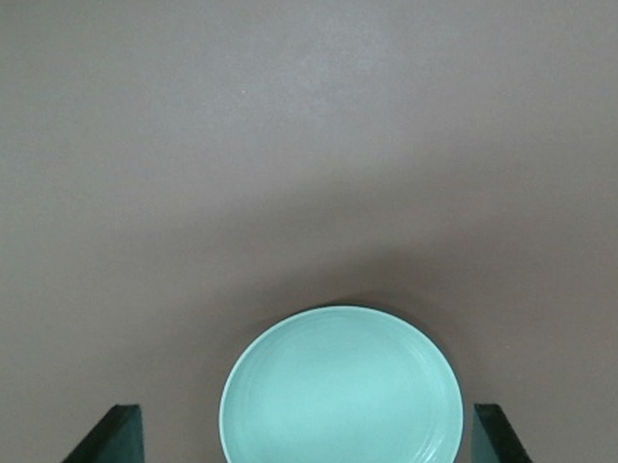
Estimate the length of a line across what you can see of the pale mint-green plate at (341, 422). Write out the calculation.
Actual size ≈ 19.6 cm
Edges: (220, 419), (462, 419)
Apparent size = 462 - 220 = 242 px
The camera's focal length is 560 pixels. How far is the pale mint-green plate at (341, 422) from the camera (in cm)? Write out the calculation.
Distance from the camera = focal length * actual size / apparent size = 560 * 19.6 / 242 = 45.4 cm
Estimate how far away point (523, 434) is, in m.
0.48
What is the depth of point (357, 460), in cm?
47.6
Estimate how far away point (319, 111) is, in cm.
43.9
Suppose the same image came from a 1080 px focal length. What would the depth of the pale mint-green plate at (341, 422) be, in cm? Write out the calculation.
Distance from the camera = focal length * actual size / apparent size = 1080 * 19.6 / 242 = 87.5 cm
